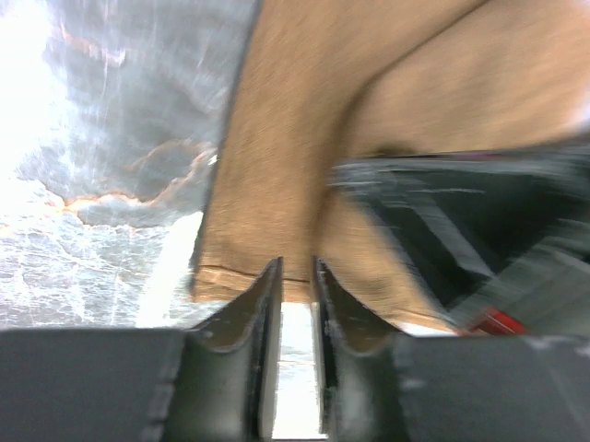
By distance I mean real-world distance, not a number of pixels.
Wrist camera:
point (448, 34) / point (245, 332) distance: 8.6 inches
proximity winner point (245, 332) vs point (230, 81): point (245, 332)
depth gap point (448, 34) vs point (560, 198): 4.1 inches
point (241, 157) vs point (352, 331) depth delta: 4.1 inches
distance camera to point (120, 307): 7.0 inches
